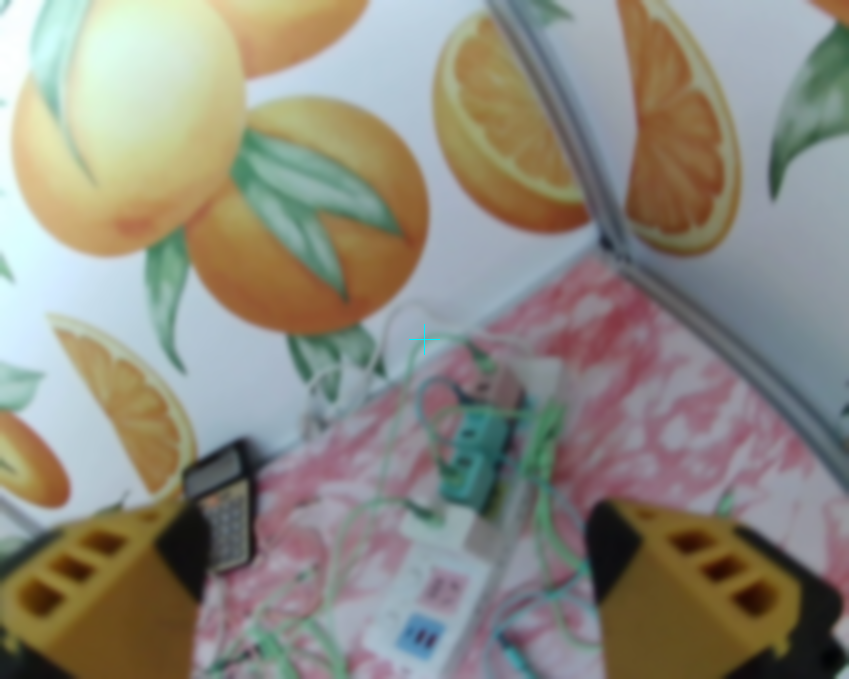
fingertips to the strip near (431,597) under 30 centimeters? yes
